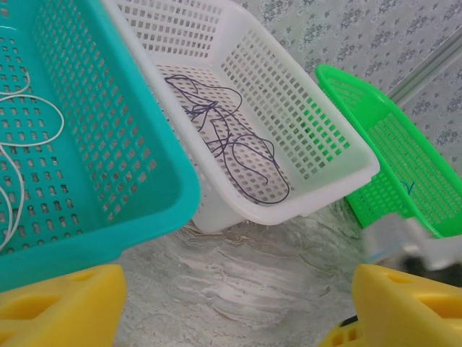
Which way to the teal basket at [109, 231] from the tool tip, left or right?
left

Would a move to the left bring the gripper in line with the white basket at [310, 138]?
no

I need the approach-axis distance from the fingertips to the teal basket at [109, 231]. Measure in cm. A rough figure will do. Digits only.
4

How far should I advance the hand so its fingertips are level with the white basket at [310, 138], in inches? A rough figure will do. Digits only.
13

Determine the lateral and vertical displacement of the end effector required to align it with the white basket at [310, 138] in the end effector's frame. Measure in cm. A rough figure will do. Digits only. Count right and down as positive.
(10, 6)

